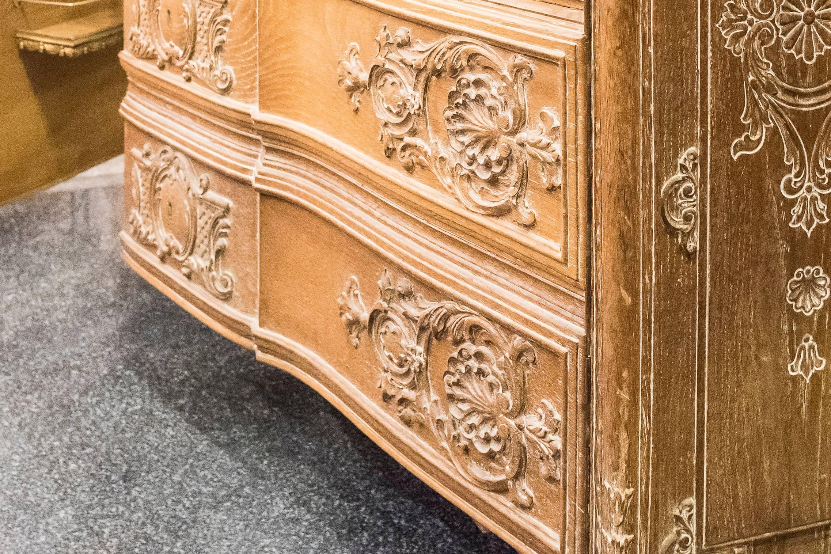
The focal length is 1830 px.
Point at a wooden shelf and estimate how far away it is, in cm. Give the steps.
Pixel: (75, 34)
Edges: (18, 46), (123, 25)
Size in pixels = sqrt((123 - 18)^2 + (46 - 25)^2) = 107 px
True size: about 19.0 cm
Distance = focal length * true size / size in pixels = 1830 * 19.0 / 107 = 325.0 cm
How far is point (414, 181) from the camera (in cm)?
195.5
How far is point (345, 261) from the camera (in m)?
2.117
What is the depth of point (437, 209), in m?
1.912
